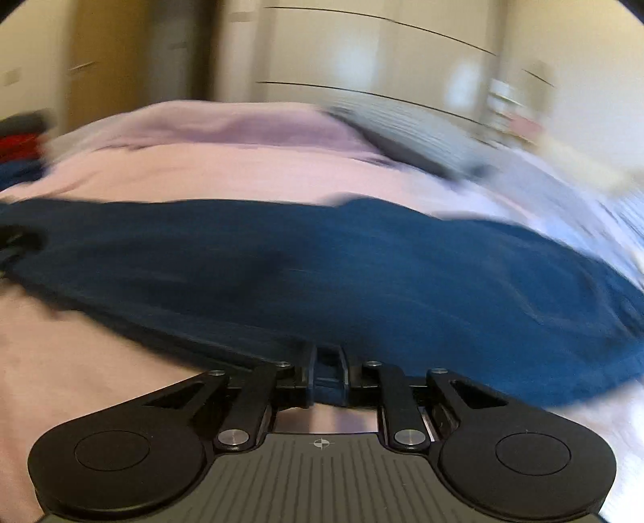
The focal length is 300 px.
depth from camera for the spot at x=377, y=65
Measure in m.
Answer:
About 1.547 meters.
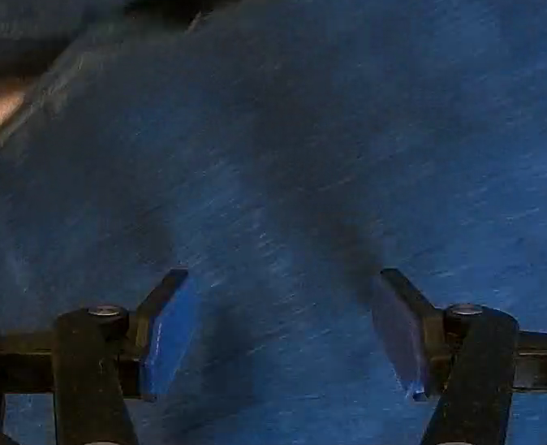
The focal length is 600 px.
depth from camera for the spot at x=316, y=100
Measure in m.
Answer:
About 0.179 meters.
